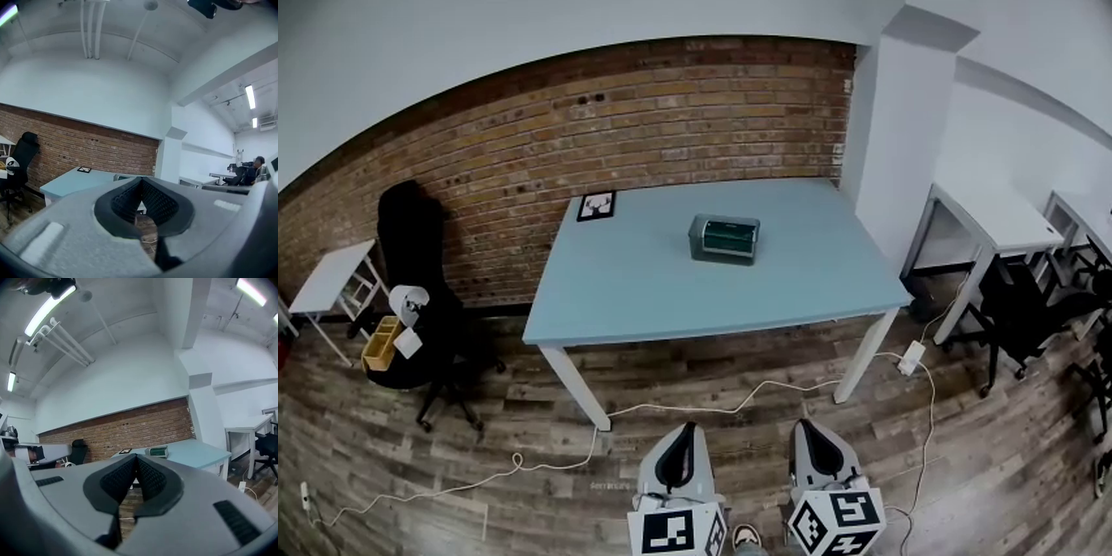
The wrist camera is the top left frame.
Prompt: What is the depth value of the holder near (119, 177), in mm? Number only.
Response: 780

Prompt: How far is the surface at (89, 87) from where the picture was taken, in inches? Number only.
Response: 44.1

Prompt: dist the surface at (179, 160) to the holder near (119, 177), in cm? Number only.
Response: 115.0

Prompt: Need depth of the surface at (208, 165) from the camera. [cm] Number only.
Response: 208.9

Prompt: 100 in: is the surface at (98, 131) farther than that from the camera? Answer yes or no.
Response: No

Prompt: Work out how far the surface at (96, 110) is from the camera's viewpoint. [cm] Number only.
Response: 112.4

